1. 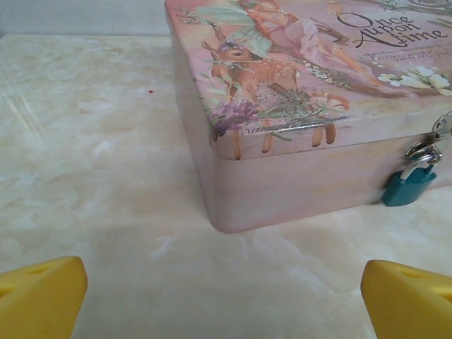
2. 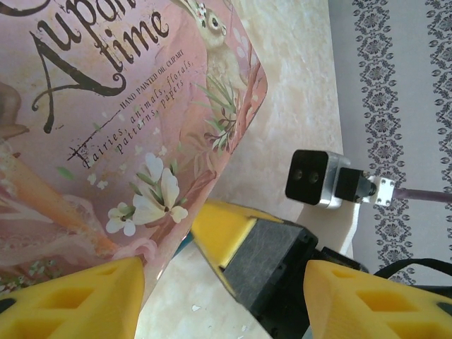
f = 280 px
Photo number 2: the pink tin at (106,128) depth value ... 100 millimeters
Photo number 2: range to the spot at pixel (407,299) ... 66 millimeters
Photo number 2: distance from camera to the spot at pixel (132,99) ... 109 millimeters
